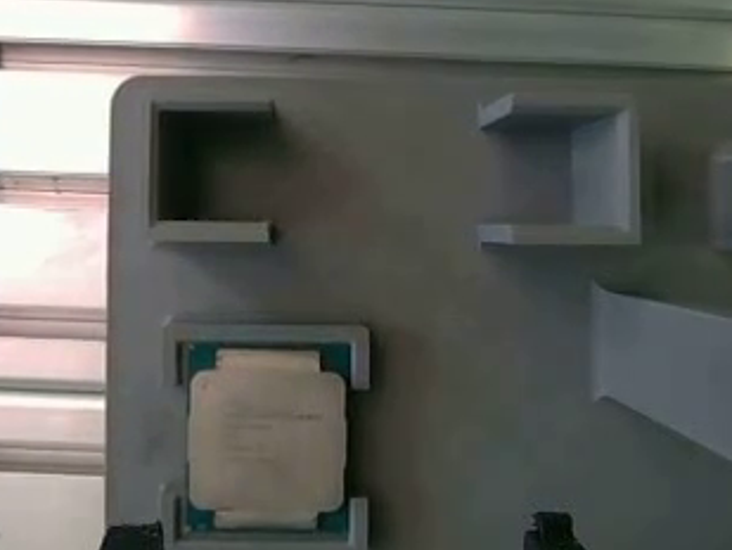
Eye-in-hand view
Please estimate how far the tray located at [482, 368] lies from the surface at [88, 250]. Roughly is fine. -> roughly 12 cm
Please estimate how far the cpu located at [264, 439] lies from the surface at [403, 430]. Roughly is fine. -> roughly 4 cm
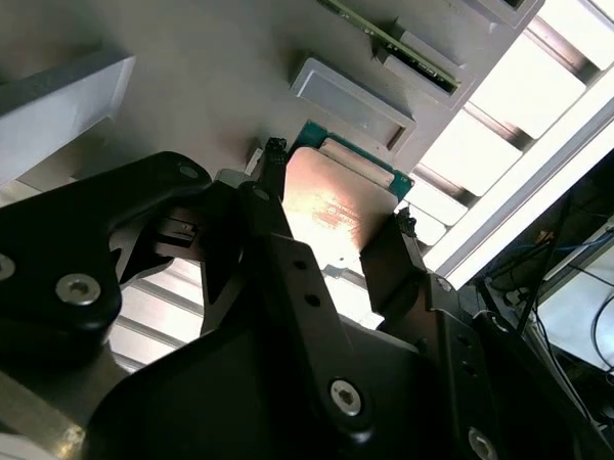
Please estimate how far the surface at [190, 185] lies from the cpu located at [338, 212]. Roughly is fine. -> roughly 6 cm
Please estimate how far the surface at [386, 78] lies from the surface at [561, 100]. Roughly is fine. -> roughly 9 cm
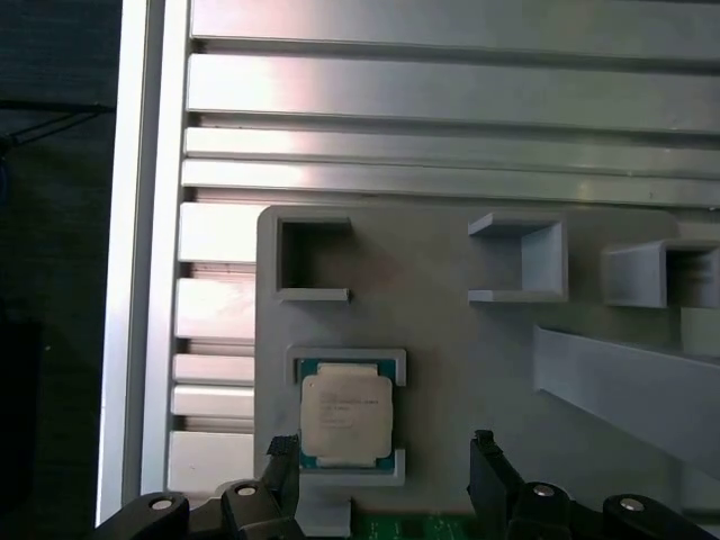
Please estimate how far the cpu located at [347, 413] lies from the grey holder plate located at [450, 326]. Roughly is fine. -> roughly 7 cm
Please estimate how far the surface at [426, 192] lies from the surface at [222, 366]. Roughly is fine. -> roughly 14 cm
